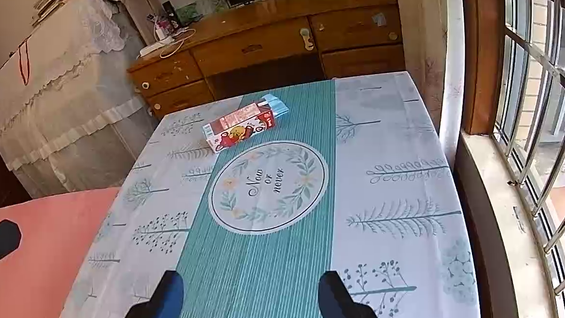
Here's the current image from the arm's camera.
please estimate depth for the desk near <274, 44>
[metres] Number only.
1.011
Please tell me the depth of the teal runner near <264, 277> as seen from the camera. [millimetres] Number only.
375
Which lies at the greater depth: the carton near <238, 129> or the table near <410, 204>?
carton
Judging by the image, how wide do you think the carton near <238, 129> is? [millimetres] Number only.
58
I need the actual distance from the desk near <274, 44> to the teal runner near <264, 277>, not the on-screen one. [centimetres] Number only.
93.8
